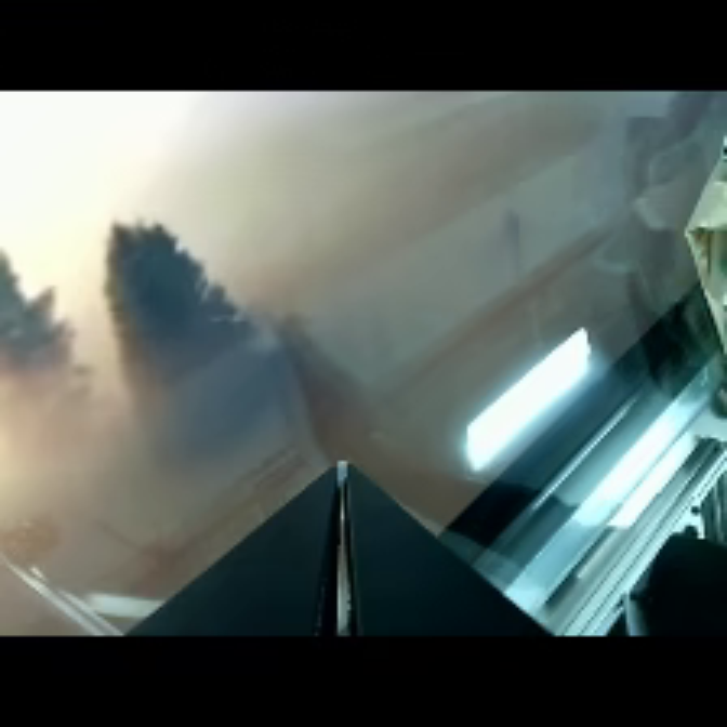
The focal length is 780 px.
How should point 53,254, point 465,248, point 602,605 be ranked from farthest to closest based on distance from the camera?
point 602,605
point 465,248
point 53,254

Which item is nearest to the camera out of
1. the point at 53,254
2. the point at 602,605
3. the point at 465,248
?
the point at 53,254

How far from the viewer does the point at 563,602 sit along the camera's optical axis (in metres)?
0.641

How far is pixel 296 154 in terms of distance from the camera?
0.385 metres

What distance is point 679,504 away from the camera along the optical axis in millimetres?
745

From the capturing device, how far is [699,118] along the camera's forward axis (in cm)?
68.2

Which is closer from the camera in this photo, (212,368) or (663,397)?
(212,368)

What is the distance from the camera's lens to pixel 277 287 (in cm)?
38.8

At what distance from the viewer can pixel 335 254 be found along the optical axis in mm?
412

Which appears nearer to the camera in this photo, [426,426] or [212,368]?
[212,368]

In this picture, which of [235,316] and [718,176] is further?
[718,176]

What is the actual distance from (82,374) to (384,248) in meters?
0.187

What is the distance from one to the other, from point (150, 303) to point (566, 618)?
1.526 ft

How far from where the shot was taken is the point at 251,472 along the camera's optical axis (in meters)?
0.397

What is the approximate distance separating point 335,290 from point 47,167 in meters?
0.163

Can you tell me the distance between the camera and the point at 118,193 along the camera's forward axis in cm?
32.5

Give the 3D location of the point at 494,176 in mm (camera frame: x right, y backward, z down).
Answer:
(99, -496, -127)

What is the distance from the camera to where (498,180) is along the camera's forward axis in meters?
0.498

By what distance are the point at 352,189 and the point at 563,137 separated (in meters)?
0.207

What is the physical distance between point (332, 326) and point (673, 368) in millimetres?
452

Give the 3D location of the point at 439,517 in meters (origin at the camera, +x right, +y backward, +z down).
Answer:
(0.067, -0.519, 0.094)

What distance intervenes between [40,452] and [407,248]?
0.764 ft

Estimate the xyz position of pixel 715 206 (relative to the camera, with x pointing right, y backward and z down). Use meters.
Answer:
(0.332, -0.687, -0.150)
